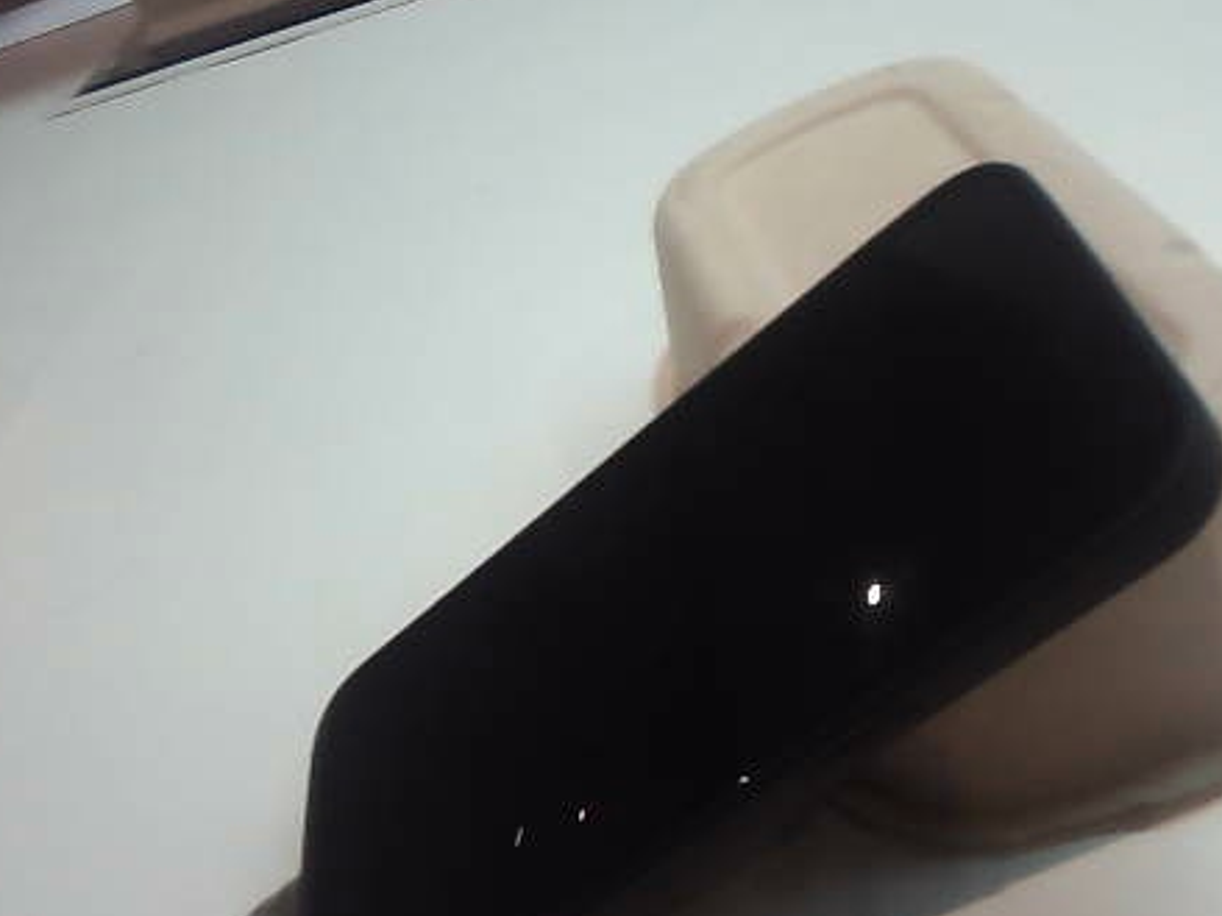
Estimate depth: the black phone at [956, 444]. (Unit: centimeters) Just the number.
17
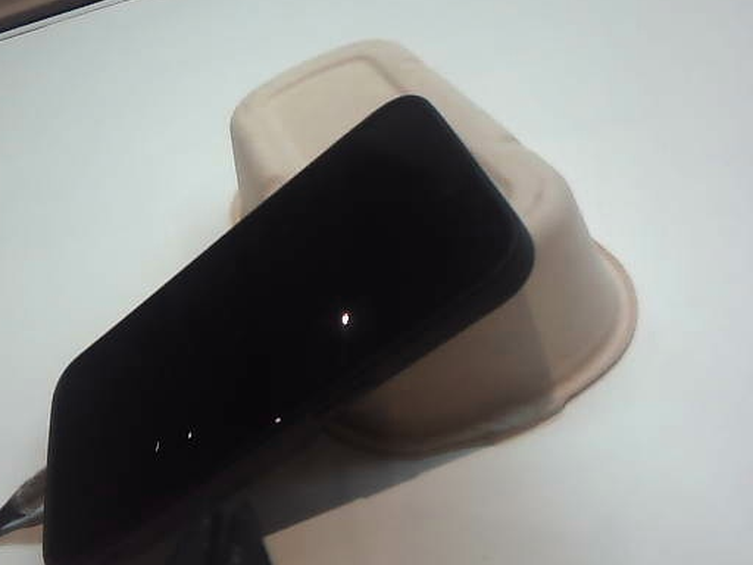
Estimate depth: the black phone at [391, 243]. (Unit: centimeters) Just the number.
17
